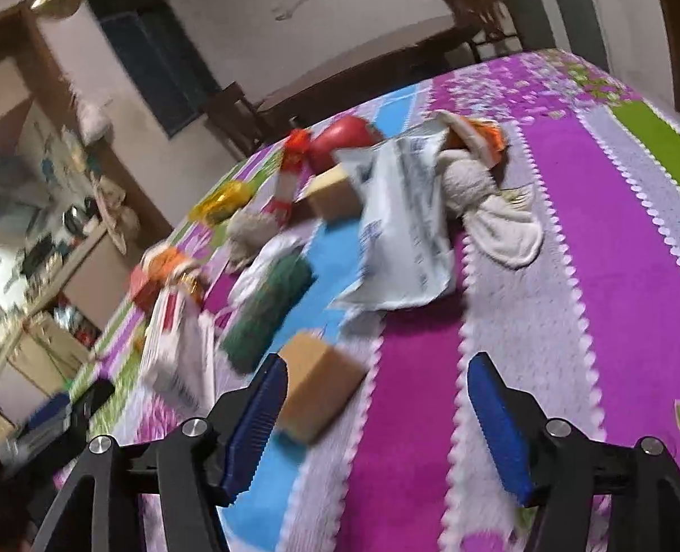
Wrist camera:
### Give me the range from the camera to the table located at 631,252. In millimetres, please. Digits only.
147

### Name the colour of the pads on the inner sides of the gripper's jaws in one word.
Blue

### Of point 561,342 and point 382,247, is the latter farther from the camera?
Yes.

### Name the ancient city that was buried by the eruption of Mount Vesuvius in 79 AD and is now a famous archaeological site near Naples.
Pompeii

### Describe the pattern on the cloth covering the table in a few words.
Colourful stripes with scalloped, lace-like edges

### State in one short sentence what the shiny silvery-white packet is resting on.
The packet is on the table covered with a striped cloth.

